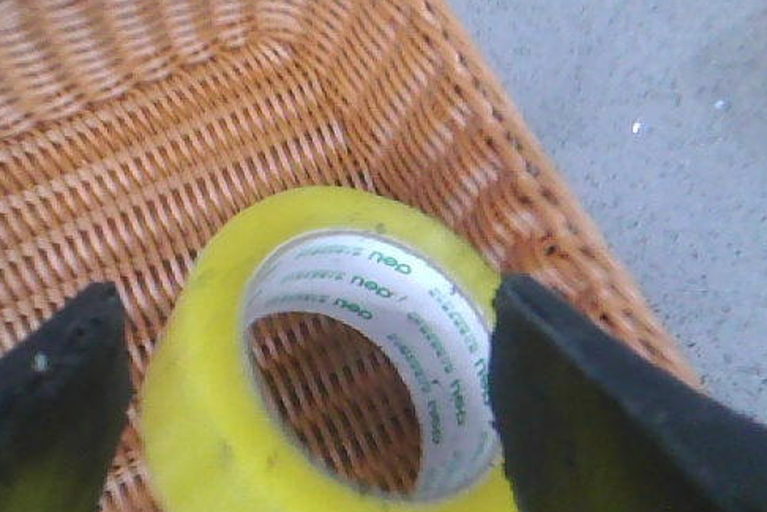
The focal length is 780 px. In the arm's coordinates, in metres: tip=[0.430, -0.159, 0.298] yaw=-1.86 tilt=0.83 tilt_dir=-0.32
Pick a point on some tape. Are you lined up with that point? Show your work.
Tape: pixel (352, 256)
Going straight down, the gripper lands at: (276, 441)
Error right in the image: about 0.022 m
Error up in the image: about 0.056 m
Image right, in the arm's axes = (cos(yaw), sin(yaw)) = (cos(-1.86), sin(-1.86)) = (-0.285, -0.958)
Image up, in the arm's axes = (-sin(yaw), cos(yaw)) = (0.958, -0.285)
Move = error right * image right + error up * image up = 0.022 * (-0.285, -0.958) + 0.056 * (0.958, -0.285) = (0.047, -0.037) m
New position = tip + move = (0.430, -0.159) + (0.047, -0.037) = (0.477, -0.196) m
Distance to move = sqrt(0.047^2 + (-0.037)^2) = 0.060 m
Lined up (within 0.02 m)? 0.060 >= 0.02, so no
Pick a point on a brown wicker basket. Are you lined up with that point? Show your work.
Brown wicker basket: pixel (29, 127)
Going straight down, the gripper lands at: (276, 441)
Error right in the image: about -0.096 m
Error up in the image: about 0.120 m
Image right, in the arm's axes = (cos(yaw), sin(yaw)) = (cos(-1.86), sin(-1.86)) = (-0.285, -0.958)
Image up, in the arm's axes = (-sin(yaw), cos(yaw)) = (0.958, -0.285)
Move = error right * image right + error up * image up = -0.096 * (-0.285, -0.958) + 0.120 * (0.958, -0.285) = (0.142, 0.058) m
New position = tip + move = (0.430, -0.159) + (0.142, 0.058) = (0.572, -0.101) m
Distance to move = sqrt(0.142^2 + 0.058^2) = 0.153 m
Lined up (within 0.02 m)? 0.153 >= 0.02, so no
